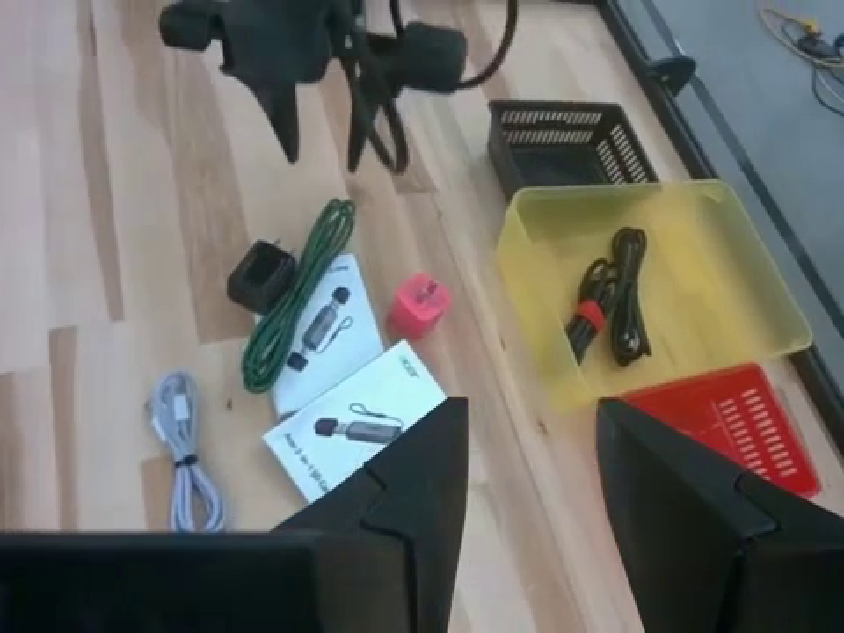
> How much do the fingers need to go left or right to get in line with the red strap at (x=589, y=310)? Use a full sentence.
In the left-right direction, the red strap at (x=589, y=310) is displaced from the claw by 0.082 m to the right.
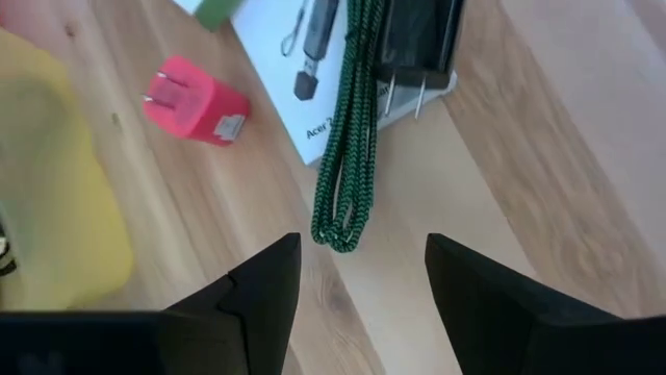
> How much do the fingers need to go left or right to get in line with the small pink charger plug at (x=198, y=108)? Use a full sentence.
In the left-right direction, the small pink charger plug at (x=198, y=108) is displaced from the claw by 0.076 m to the left.
